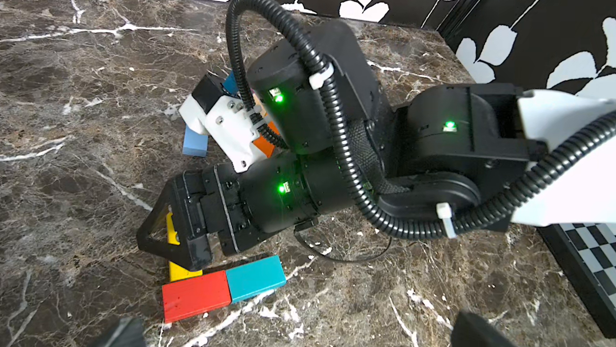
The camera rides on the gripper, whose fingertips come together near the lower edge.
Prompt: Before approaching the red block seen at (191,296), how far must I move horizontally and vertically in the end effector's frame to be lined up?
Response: Left 0.094 m, then down 0.164 m

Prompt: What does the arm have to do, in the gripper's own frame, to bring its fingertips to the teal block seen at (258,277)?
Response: Left 0.035 m, then down 0.173 m, then forward 0.175 m

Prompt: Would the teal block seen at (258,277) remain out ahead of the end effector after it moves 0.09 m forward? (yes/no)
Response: Yes

